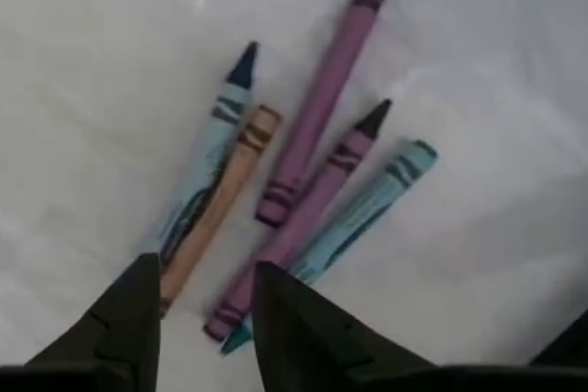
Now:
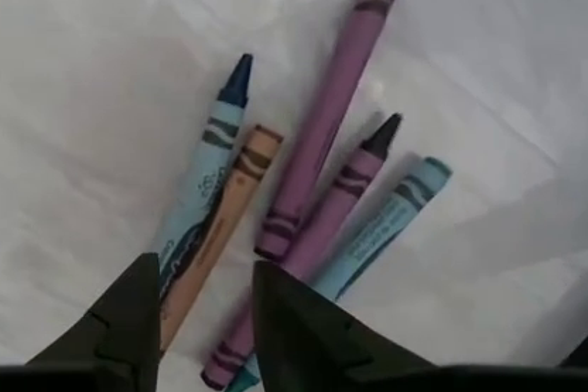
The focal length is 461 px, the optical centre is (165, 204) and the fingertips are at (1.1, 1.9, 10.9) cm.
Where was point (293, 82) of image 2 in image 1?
[294, 69]
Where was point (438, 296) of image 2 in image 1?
[429, 269]
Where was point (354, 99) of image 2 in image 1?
[347, 85]
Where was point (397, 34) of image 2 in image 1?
[394, 28]
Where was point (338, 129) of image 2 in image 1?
[333, 111]
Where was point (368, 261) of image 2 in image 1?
[358, 231]
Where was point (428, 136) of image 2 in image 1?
[418, 121]
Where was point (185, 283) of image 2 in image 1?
[191, 243]
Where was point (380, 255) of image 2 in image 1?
[370, 227]
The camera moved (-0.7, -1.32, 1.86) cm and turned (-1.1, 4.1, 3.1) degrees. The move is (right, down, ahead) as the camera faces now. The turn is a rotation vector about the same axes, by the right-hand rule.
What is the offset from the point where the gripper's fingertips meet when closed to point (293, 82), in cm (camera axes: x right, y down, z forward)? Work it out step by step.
In image 1: (294, 69)
Lens distortion: small
Without the rotation = (294, 69) rotated by (1.1, -4.1, -3.1) degrees = (252, 56)
Shift in x = 252 - 293 = -41 px
Pixels from centre = 252 - 165 = 87 px
Depth = (focal length * move right - pixels from centre * move ahead) / shift = (461 * (-0.7) - 87 * 1.86) / (-41) = (-322.7 - 161.82) / (-41) = -484.52 / (-41) = 11.8 cm
Right of the camera = (x - centre x) * depth / focal length = (293 - 165) * 11.8 / 461 = 3.3 cm
Down from the camera = (y - centre y) * depth / focal length = (82 - 204) * 11.8 / 461 = -3.1 cm
Offset = (right, down, depth) - fingertips = (3.3, -3.1, 11.8) - (1.1, 1.9, 10.9) = (2.2, -5.0, 0.9) cm
Is that point where the fingertips would close? no
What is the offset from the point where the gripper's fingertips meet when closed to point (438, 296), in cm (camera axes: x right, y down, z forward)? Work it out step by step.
In image 1: (429, 269)
Lens distortion: small
Without the rotation = (429, 269) rotated by (1.1, -4.1, -3.1) degrees = (389, 245)
Shift in y = 245 - 296 = -51 px
Pixels from centre = 245 - 204 = 41 px
Depth = (focal length * move down - pixels from centre * move ahead) / shift = (461 * (-1.32) - 41 * 1.86) / (-51) = (-608.52 - 76.26) / (-51) = -684.78 / (-51) = 13.4 cm
Right of the camera = (x - centre x) * depth / focal length = (438 - 165) * 13.4 / 461 = 7.9 cm
Down from the camera = (y - centre y) * depth / focal length = (296 - 204) * 13.4 / 461 = 2.7 cm
Offset = (right, down, depth) - fingertips = (7.9, 2.7, 13.4) - (1.1, 1.9, 10.9) = (6.8, 0.8, 2.5) cm
Is that point where the fingertips would close? no
